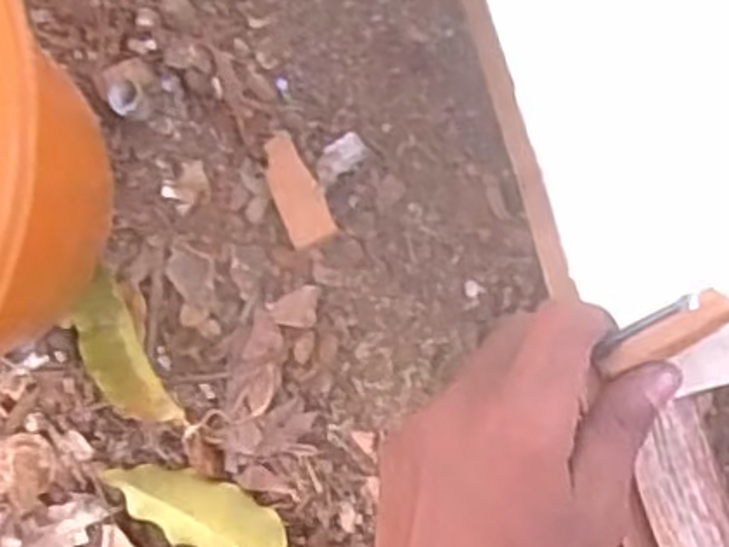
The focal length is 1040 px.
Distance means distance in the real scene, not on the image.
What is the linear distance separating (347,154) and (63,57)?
14.9 centimetres

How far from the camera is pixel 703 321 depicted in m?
0.360

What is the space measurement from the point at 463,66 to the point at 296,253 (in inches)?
4.32

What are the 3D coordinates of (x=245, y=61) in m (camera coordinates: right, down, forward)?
(-0.054, -0.094, 0.472)

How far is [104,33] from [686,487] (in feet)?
1.062

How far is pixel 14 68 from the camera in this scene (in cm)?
32.0

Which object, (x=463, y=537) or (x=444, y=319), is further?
(x=444, y=319)

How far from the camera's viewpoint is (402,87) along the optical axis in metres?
0.463

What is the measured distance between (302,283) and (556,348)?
0.165m

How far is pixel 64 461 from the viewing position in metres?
0.484

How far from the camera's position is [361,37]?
1.535 feet

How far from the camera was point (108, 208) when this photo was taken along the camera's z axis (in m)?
0.478

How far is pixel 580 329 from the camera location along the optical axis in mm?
337

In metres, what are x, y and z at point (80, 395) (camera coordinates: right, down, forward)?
(-0.134, 0.058, 0.485)

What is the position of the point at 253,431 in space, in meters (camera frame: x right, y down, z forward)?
(-0.050, 0.072, 0.467)

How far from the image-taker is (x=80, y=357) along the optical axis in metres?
0.484

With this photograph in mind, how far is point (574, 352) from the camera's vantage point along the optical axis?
1.092 ft

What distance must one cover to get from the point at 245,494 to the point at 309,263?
0.361ft

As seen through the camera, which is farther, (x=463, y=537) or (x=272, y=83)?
(x=272, y=83)

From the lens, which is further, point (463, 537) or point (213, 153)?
point (213, 153)

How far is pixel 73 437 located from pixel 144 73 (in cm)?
17.2
